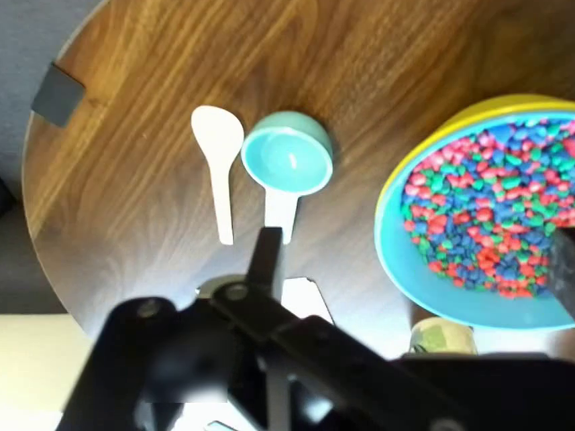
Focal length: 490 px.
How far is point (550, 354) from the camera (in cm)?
47.2
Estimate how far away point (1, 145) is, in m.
1.300
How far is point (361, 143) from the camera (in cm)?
35.0
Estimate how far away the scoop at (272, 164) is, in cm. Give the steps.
Real span ≈ 5.9 cm
Edges: (243, 145), (315, 192)
Span in pixels = √((315 - 243)² + (192 - 145)²) = 86 px
Depth = focal length · real span / span in pixels = 490 · 5.9 / 86 = 33.6 cm
